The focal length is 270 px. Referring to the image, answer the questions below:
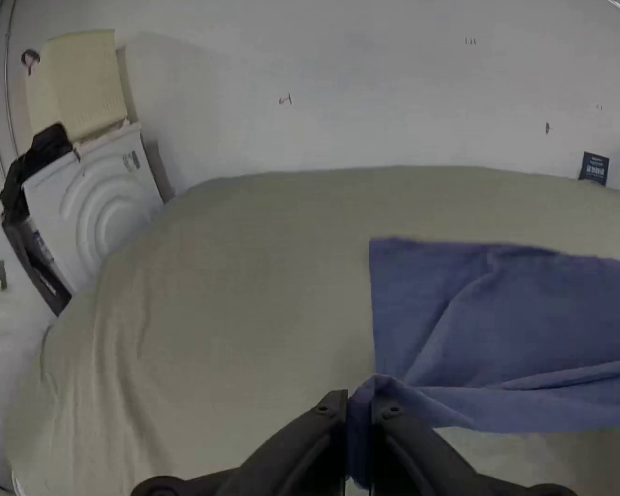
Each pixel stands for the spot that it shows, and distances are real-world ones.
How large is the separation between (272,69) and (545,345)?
1.03 meters

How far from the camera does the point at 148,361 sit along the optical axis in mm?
305

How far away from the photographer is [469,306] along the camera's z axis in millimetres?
265

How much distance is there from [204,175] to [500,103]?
3.857 feet

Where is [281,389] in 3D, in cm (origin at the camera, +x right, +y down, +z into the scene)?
(-3.4, 14.1, 24.3)

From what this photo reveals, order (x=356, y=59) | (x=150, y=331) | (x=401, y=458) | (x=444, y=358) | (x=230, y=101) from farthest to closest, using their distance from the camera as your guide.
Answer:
(x=230, y=101) → (x=356, y=59) → (x=150, y=331) → (x=444, y=358) → (x=401, y=458)

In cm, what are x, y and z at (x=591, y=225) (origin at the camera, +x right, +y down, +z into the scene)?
(65.1, -8.5, 38.1)

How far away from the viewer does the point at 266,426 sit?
0.21 metres

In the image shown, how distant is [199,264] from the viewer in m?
0.49

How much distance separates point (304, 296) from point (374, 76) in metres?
0.78

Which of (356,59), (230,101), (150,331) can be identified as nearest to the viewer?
(150,331)

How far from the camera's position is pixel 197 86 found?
2.878 feet

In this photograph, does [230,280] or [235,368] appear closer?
[235,368]

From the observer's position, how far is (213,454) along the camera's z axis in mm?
192

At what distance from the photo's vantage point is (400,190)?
63.8 cm

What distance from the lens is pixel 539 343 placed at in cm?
19.8

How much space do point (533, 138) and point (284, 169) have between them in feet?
3.15

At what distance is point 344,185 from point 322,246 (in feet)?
1.09

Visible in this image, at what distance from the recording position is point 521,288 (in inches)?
10.45

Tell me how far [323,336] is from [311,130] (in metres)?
0.80

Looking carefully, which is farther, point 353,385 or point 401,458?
point 353,385

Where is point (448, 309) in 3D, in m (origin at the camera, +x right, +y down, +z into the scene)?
(0.160, 0.069, 0.272)

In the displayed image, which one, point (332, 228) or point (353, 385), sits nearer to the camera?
point (353, 385)
